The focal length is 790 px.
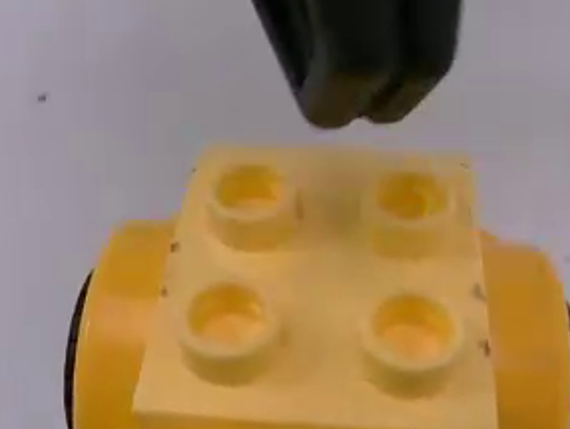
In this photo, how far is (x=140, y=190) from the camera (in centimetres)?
14.7

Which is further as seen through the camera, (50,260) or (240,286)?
(50,260)

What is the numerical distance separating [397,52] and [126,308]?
4.6 centimetres

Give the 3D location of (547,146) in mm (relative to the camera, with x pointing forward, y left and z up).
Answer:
(153, -51, 13)

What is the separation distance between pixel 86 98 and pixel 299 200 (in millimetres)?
95

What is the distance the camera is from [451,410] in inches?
2.80

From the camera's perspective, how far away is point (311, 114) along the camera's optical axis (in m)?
0.069

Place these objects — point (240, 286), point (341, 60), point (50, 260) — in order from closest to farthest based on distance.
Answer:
point (341, 60), point (240, 286), point (50, 260)

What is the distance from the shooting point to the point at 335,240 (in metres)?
0.084

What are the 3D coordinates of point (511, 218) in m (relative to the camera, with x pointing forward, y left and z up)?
(0.141, -0.041, -0.001)

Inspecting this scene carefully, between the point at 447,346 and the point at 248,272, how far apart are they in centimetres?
2.2

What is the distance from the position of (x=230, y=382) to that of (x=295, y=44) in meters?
0.031

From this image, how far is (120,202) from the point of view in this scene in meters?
0.145

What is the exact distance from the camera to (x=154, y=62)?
0.175m

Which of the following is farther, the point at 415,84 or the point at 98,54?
the point at 98,54

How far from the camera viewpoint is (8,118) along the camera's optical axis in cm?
16.3

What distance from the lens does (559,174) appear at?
148mm

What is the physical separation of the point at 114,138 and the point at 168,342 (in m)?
0.088

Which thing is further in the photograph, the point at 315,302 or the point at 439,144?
the point at 439,144

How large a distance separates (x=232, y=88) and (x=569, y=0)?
85 millimetres

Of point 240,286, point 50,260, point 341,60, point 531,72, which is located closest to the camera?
point 341,60

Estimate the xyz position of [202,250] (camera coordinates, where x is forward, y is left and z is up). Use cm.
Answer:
(8.4, 0.9, -0.4)

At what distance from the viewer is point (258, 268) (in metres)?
0.082
